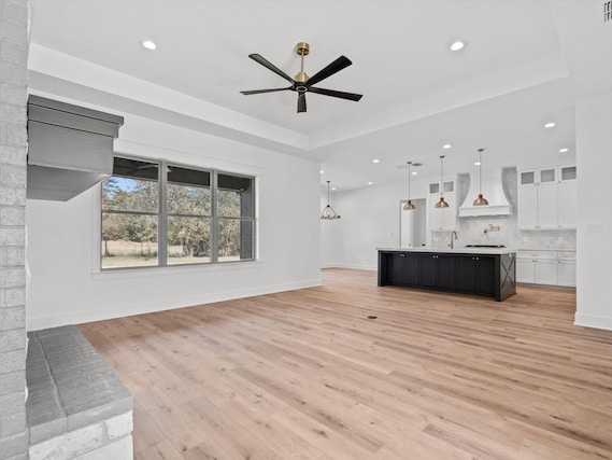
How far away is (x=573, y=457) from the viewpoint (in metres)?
1.59

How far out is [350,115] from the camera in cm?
549

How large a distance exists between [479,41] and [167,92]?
3963 millimetres

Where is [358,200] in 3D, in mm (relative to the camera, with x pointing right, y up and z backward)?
(1980, 1084, -11943)

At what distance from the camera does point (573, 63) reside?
3.28 meters

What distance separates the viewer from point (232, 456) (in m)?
1.66

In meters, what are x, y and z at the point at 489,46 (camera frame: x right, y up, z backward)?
(2.00, 1.99, -3.43)

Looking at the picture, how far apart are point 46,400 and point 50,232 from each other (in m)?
3.61

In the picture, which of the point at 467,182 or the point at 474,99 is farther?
the point at 467,182

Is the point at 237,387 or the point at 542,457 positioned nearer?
the point at 542,457

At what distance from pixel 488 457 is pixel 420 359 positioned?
1.31 m

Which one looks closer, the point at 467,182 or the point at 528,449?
the point at 528,449

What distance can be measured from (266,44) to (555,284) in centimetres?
791

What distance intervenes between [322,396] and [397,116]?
426 cm

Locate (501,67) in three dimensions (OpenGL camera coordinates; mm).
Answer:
(2392, 1981, -3846)

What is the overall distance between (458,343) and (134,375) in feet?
10.0

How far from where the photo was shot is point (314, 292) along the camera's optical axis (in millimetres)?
6537

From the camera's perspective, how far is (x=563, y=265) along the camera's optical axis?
280 inches

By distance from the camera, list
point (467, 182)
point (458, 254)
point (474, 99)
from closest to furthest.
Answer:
point (474, 99) < point (458, 254) < point (467, 182)

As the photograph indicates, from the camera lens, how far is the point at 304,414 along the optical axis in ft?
6.66

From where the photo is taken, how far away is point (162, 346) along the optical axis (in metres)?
3.37

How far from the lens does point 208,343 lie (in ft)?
11.3

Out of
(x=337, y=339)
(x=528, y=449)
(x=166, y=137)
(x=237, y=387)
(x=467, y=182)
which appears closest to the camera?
(x=528, y=449)
